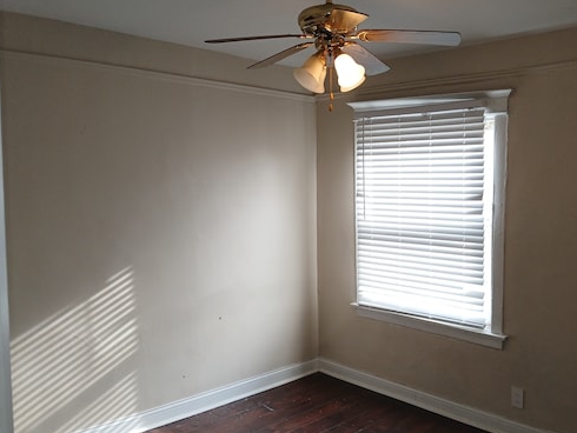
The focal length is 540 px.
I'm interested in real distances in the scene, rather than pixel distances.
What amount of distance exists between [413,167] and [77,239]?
222 centimetres

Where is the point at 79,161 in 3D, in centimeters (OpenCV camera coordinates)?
(-122, -32, 322)

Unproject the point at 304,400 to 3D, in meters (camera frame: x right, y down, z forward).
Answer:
(0.12, 1.36, 3.94)

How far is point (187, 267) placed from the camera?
12.2 ft

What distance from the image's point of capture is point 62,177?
3.16m

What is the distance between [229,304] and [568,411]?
232cm

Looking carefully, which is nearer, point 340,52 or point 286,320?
point 340,52

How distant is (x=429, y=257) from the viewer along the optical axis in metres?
3.66

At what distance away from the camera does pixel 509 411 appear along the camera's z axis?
330 centimetres

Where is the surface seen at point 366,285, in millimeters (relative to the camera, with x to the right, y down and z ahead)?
(609, 534, 4127)

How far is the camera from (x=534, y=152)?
123 inches

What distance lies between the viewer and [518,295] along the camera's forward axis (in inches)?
127

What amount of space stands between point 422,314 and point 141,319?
1.90m

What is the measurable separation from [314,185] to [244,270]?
0.96 metres

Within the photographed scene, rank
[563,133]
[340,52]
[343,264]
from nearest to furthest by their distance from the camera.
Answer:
[340,52] < [563,133] < [343,264]

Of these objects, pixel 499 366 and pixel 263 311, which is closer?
pixel 499 366

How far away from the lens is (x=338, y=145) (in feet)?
14.0

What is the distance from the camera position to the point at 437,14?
2844 millimetres

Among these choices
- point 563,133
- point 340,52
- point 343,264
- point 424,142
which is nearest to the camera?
point 340,52

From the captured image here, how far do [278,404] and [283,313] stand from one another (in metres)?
0.72

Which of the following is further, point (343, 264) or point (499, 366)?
point (343, 264)

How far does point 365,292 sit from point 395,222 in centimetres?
63

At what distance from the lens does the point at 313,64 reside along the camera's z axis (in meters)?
2.36
